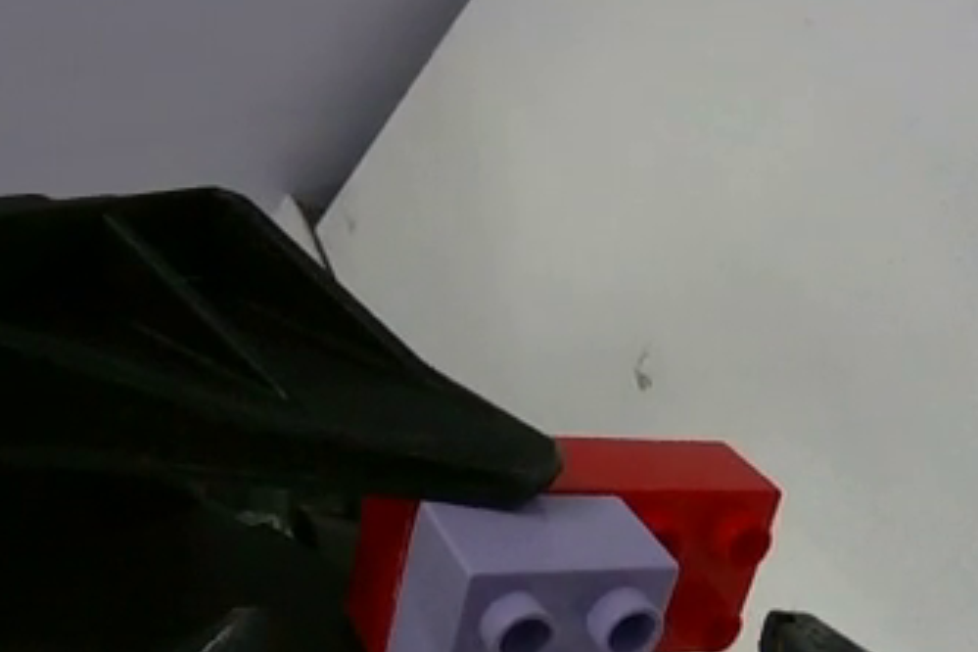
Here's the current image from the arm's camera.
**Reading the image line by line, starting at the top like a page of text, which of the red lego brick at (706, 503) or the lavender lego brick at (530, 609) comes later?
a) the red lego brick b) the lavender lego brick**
b

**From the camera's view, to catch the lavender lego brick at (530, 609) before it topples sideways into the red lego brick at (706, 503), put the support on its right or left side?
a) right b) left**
a

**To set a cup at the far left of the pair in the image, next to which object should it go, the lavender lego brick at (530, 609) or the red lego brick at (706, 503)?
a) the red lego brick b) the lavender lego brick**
b

